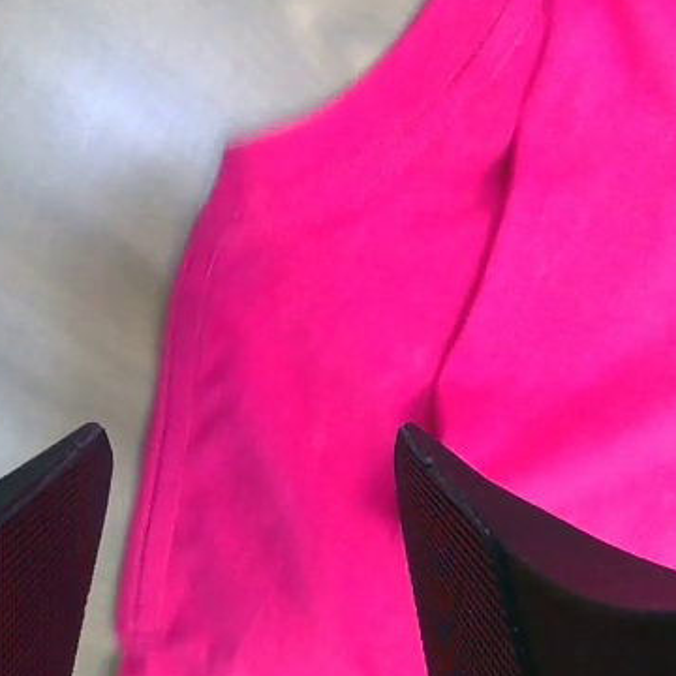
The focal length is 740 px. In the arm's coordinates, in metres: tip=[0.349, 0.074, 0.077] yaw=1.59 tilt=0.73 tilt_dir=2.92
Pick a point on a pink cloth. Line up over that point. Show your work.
Pink cloth: pixel (571, 241)
Where the gripper would land: (210, 377)
Error right in the image ≈ 0.110 m
Error up in the image ≈ 0.037 m
Image right, in the arm's axes = (cos(yaw), sin(yaw)) = (cos(1.59), sin(1.59)) = (-0.019, 1.000)
Image up, in the arm's axes = (-sin(yaw), cos(yaw)) = (-1.000, -0.019)
Move = error right × image right + error up × image up = 0.110 × (-0.019, 1.000) + 0.037 × (-1.000, -0.019) = (-0.039, 0.109) m
New position = tip + move = (0.349, 0.074) + (-0.039, 0.109) = (0.310, 0.183) m
Distance to move = √((-0.039)² + 0.109²) = 0.116 m
Lined up before moving (within 0.02 m)? 0.116 ≥ 0.02, so no
